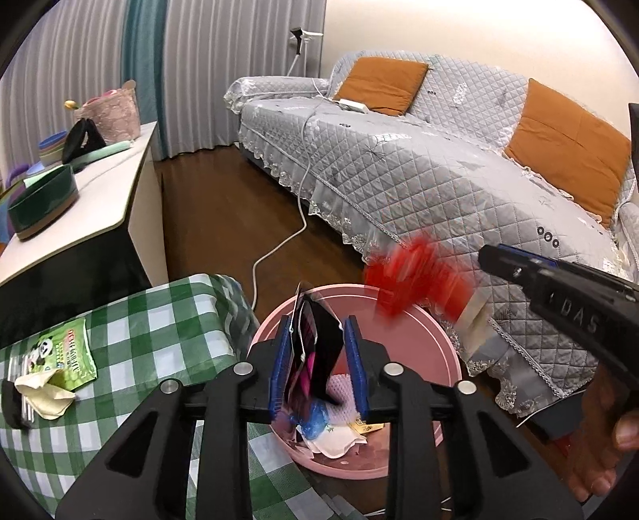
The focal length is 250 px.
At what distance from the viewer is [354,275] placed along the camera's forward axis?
2.533 feet

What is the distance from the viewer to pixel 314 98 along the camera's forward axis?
4.630 feet

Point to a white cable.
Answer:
(305, 226)

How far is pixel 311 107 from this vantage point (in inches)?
37.21

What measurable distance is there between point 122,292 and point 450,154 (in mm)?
667

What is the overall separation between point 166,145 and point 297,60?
127.3cm

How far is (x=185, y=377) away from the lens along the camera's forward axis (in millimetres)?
182

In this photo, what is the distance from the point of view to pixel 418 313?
0.311m

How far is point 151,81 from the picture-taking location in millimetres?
1086

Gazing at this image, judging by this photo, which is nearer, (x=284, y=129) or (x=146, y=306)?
(x=146, y=306)

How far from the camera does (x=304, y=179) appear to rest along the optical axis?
2.822 ft

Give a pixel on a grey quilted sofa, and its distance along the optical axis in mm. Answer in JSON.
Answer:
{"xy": [439, 180], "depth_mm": 433}

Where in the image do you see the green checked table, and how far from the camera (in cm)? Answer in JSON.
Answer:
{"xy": [159, 320], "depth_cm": 22.2}

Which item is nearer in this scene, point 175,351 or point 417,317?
point 175,351

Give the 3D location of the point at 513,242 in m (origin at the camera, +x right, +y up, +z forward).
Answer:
(0.339, 0.032, 0.330)

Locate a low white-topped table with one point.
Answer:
(100, 211)

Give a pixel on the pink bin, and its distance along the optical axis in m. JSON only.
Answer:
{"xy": [431, 324], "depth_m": 0.296}

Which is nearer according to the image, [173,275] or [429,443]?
[429,443]

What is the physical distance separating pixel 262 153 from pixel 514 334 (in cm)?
124.7

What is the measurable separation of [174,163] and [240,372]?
78.76 inches

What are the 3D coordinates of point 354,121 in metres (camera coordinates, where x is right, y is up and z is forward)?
(0.112, 0.454, 0.704)

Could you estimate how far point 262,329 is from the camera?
0.887 ft

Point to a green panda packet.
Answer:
[64, 352]
